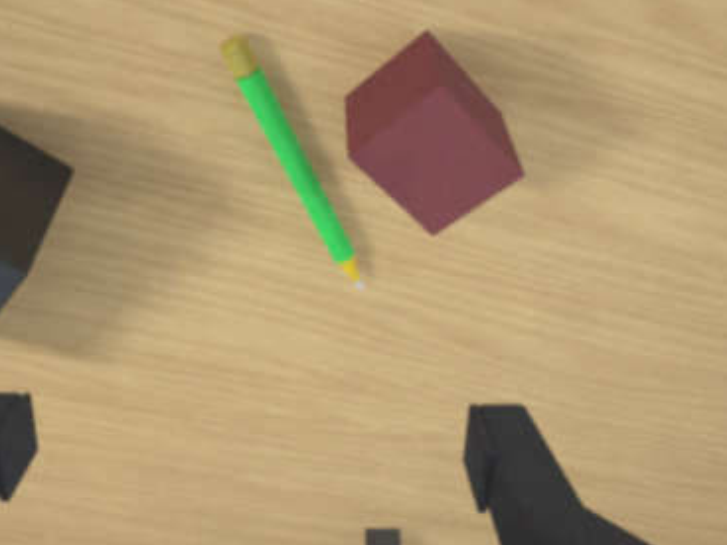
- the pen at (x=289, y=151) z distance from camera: 25 cm
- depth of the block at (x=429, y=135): 21 cm
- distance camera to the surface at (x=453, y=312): 32 cm
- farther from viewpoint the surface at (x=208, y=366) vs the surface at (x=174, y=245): the surface at (x=208, y=366)
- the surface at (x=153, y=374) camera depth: 33 cm
